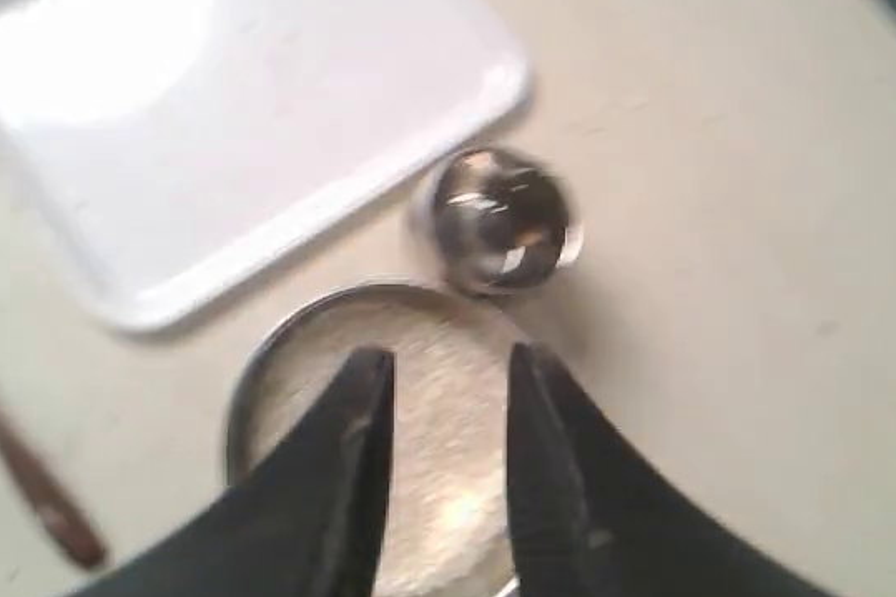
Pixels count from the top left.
vertical aim offset for the spoon, gripper frame = 19.0 centimeters down
fingertip-to-spoon lateral offset = 16.8 centimeters left
remaining fingertip advance to the spoon = 18.5 centimeters
